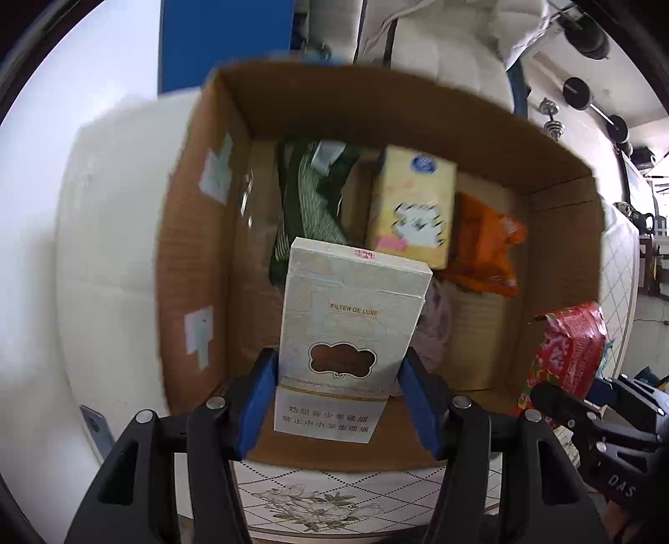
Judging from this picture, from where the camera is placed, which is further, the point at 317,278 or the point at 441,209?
the point at 441,209

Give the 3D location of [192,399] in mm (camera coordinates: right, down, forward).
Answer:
(-103, 82, 149)

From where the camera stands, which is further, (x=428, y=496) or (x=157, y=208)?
(x=428, y=496)

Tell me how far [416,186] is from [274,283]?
0.137m

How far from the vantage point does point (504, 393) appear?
0.740 ft

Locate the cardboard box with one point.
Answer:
[201, 260]

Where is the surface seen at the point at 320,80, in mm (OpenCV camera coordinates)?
(-10, -128, 123)

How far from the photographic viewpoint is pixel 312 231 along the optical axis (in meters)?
0.174

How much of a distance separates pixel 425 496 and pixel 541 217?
16.10 inches

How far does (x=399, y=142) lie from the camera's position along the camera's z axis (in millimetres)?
194

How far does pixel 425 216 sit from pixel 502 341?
17.5 centimetres

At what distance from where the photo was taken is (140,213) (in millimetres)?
209

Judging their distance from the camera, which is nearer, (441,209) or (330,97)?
(330,97)

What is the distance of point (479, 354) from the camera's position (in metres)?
0.237

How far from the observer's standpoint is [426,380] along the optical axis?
0.259ft

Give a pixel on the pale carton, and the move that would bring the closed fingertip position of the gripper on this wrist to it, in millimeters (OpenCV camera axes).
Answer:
(347,335), offset (4, -16, -38)

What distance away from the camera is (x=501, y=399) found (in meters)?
0.215

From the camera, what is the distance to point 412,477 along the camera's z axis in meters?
0.261
